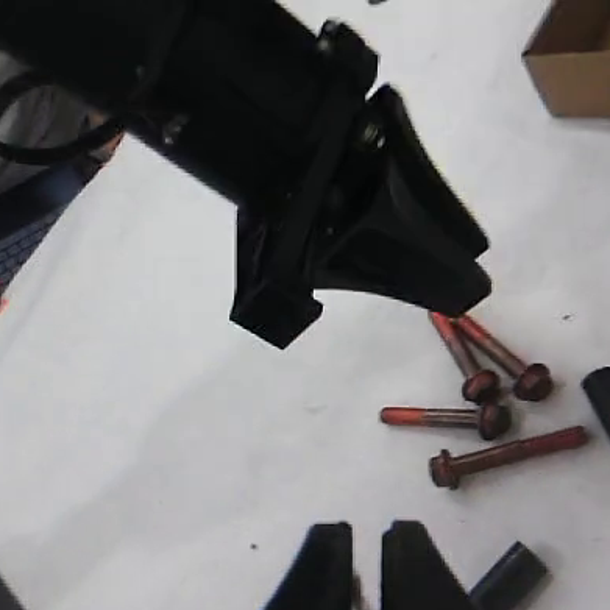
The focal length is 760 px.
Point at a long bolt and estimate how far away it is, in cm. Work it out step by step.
Position in the image: (448, 468)
Opposite edges: (430, 473), (584, 445)
Span in the image = √((584 − 430)² + (473 − 445)²) = 157 px
Real span ≈ 7.3 cm
Distance = focal length × real span ÷ span in the image = 760 × 7.3 ÷ 157 = 35.3 cm
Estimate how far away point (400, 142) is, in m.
0.247
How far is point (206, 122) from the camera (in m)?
0.233
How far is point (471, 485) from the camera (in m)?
0.374
